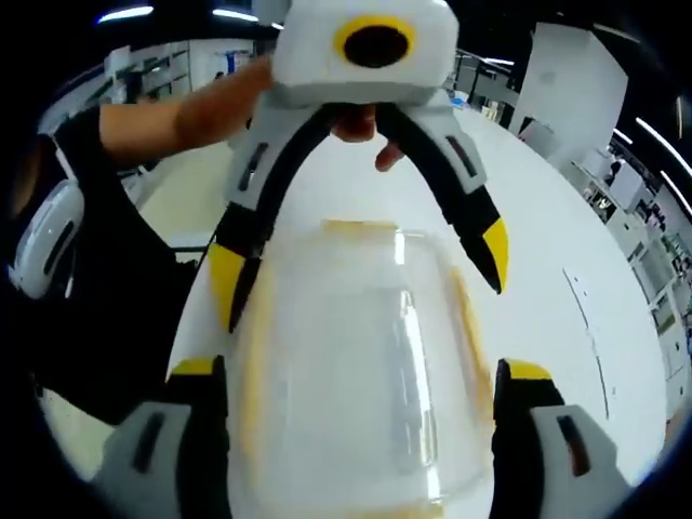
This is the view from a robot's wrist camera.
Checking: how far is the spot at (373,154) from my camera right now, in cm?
~46.0 centimetres
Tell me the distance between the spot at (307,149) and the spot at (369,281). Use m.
~0.163 metres
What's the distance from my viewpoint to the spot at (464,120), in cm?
~93.9 centimetres
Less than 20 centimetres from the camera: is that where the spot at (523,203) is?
Nope
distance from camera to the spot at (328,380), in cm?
~17.7 centimetres
